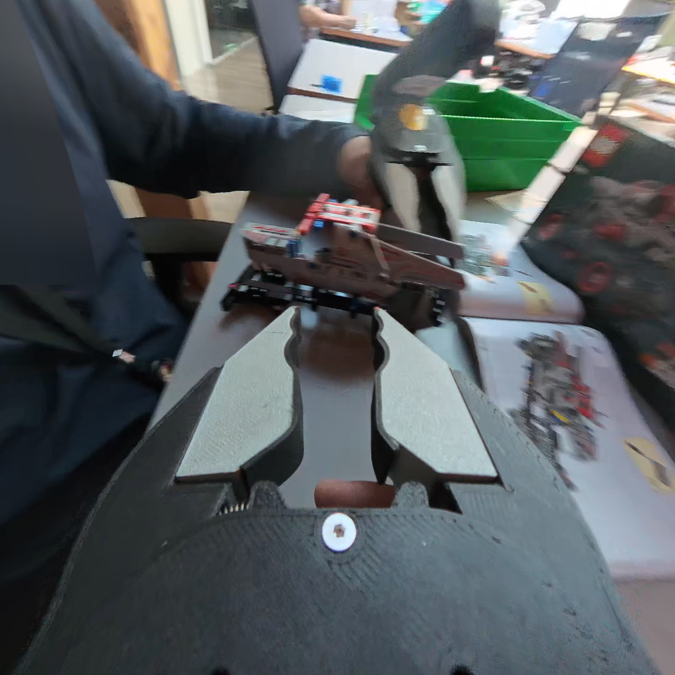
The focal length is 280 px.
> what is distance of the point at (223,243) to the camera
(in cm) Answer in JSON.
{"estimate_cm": 42.6}
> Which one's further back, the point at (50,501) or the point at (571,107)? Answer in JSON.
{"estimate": "point at (571,107)"}
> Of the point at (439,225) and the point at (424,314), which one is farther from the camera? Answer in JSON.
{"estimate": "point at (439,225)"}
